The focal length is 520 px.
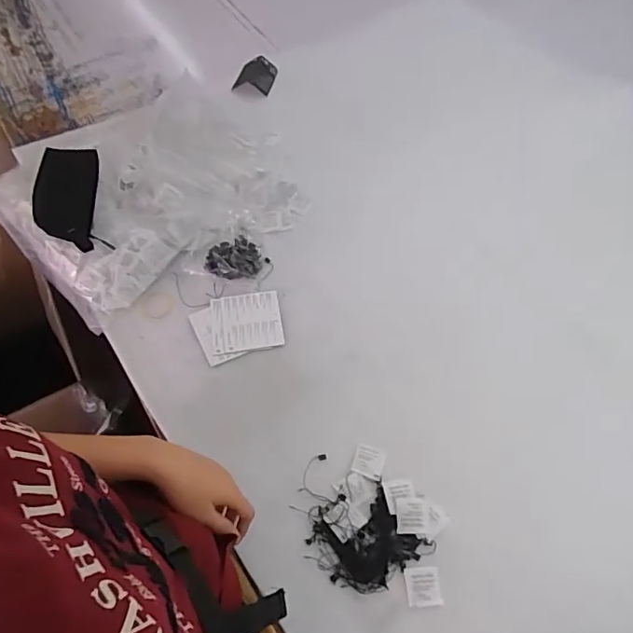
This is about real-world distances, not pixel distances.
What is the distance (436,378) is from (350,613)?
367mm

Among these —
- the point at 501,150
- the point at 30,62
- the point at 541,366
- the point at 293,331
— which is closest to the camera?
the point at 541,366

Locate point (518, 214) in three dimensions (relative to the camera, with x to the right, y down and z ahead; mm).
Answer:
(395, -198, 1035)

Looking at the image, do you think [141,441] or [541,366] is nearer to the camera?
[141,441]

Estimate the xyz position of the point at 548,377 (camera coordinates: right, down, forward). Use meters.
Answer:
(0.337, 0.088, 0.763)

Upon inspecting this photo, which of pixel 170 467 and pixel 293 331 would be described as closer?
pixel 170 467

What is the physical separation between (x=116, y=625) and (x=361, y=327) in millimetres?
617

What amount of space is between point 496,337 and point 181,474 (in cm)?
50.6

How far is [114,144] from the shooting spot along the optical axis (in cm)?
91.8

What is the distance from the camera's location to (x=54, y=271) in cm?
83.5

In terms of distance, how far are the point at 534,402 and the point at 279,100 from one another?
77.9 centimetres

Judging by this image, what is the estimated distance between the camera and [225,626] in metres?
0.433

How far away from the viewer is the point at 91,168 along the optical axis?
2.890 feet

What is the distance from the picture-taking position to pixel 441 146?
3.457 feet

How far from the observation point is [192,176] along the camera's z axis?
2.919 feet

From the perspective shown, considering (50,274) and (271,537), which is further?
(50,274)

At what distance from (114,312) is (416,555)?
557 mm

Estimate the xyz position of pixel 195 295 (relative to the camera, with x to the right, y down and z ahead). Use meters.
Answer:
(-0.195, -0.034, 0.824)

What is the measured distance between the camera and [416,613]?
588 mm

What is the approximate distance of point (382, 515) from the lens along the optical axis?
651 mm

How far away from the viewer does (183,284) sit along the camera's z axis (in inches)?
32.84

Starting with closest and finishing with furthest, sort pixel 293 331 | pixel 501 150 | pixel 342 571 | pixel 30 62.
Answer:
1. pixel 342 571
2. pixel 293 331
3. pixel 501 150
4. pixel 30 62

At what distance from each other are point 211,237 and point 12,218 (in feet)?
1.141
